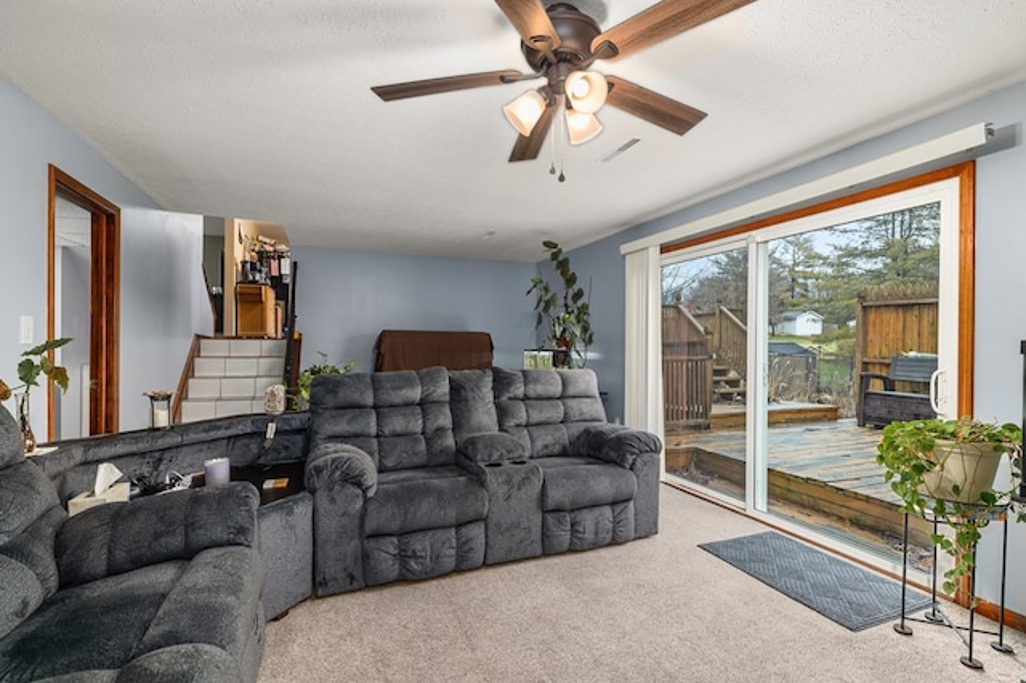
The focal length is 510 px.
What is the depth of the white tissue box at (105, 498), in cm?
193.8
